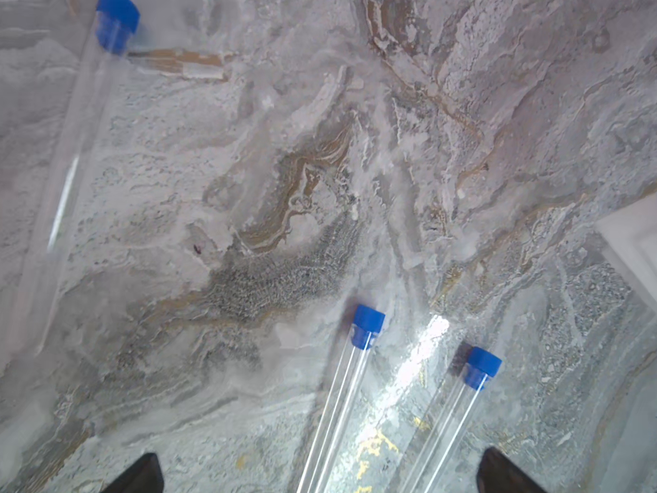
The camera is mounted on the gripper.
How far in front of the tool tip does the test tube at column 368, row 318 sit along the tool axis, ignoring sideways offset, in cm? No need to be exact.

Ignoring sideways offset, the test tube at column 368, row 318 is ahead of the fingertips along the tool axis by 8 cm.

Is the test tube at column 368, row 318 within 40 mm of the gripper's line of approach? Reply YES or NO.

YES

